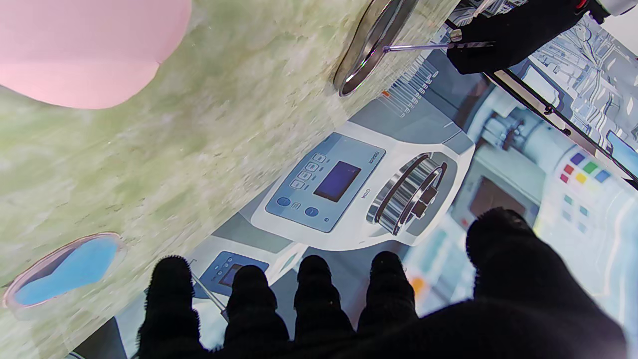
Measured from the camera, the pink paper at (89,45) is 120 mm away.
The camera is separated from the dish at (65,271) by 232 mm.
Measured from the camera, pixel (49,334) sits behind pixel (176,66) by 134 mm.
The camera sees pixel (252,157) at a depth of 398 mm.
Pixel (379,130) sits 842 mm from the camera.
Looking at pixel (76,113) and pixel (257,38), the camera sits closer to pixel (76,113).
Between the dish at (65,271) and the pink paper at (89,45), the distance is 213 mm.
From the lens, pixel (311,189) is about 684 mm away.
